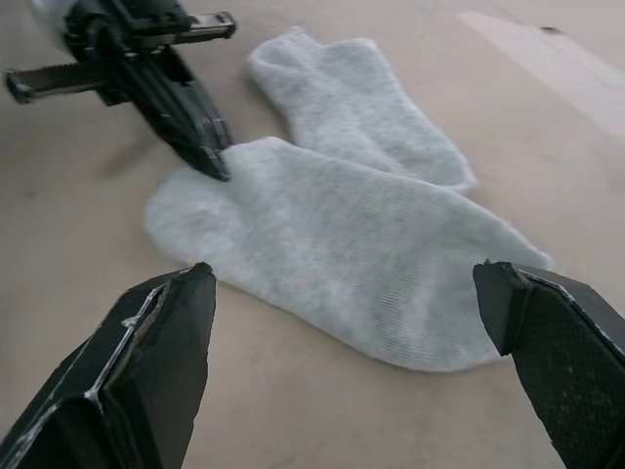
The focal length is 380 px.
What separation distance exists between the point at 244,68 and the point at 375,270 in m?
0.170

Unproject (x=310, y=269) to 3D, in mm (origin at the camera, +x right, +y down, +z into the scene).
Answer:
(0, 16, 168)

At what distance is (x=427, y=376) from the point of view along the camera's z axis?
14.3 centimetres

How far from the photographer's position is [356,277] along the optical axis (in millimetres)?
166

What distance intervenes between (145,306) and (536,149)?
0.221m

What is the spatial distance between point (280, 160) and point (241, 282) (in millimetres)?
70

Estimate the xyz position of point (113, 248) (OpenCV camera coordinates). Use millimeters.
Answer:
(-90, 7, 173)

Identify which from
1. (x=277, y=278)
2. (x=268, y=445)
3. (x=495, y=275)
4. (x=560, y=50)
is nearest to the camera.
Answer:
(x=495, y=275)

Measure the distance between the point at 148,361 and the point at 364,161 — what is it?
0.163 meters

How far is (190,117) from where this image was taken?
189 millimetres

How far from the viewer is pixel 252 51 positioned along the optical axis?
267mm

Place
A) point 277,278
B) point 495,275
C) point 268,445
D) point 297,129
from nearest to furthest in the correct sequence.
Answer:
point 495,275
point 268,445
point 277,278
point 297,129

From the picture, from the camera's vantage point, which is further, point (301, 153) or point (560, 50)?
point (560, 50)

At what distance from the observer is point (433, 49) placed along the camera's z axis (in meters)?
0.271

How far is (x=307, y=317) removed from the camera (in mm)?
156

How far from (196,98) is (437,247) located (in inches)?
5.63

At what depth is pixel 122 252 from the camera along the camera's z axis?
17.2 centimetres

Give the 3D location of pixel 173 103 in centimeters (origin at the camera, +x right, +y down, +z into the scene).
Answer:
(-6.9, -6.5, 19.0)

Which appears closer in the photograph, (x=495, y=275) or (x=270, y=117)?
(x=495, y=275)

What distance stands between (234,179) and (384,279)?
3.55 inches

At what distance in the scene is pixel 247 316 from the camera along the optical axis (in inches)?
6.15

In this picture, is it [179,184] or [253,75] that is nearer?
[179,184]

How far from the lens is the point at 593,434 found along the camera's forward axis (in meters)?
0.064
